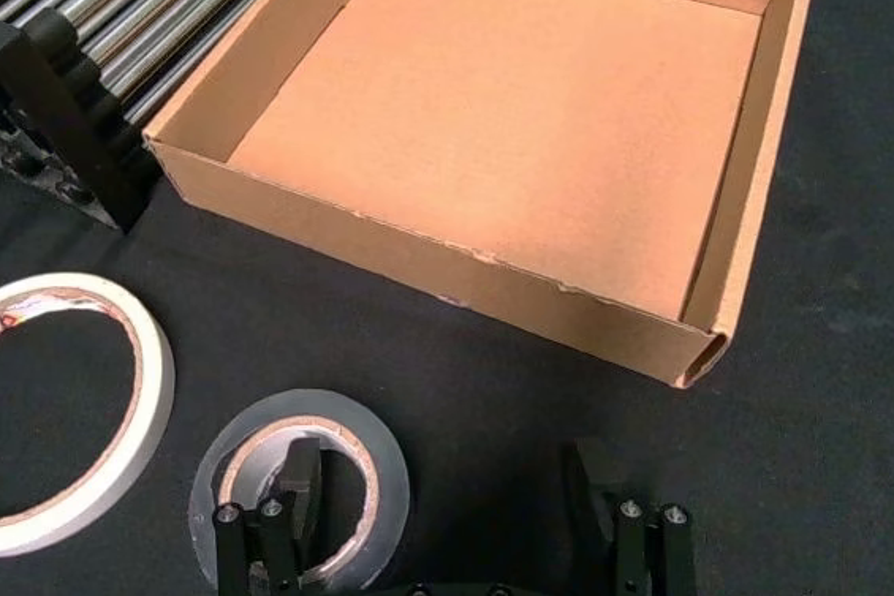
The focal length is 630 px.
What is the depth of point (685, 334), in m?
0.173
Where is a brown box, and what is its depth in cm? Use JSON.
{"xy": [503, 95], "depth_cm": 27.0}
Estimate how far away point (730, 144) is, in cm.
24.9
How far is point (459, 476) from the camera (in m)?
0.189
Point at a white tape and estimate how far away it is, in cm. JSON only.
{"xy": [7, 307], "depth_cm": 21.9}
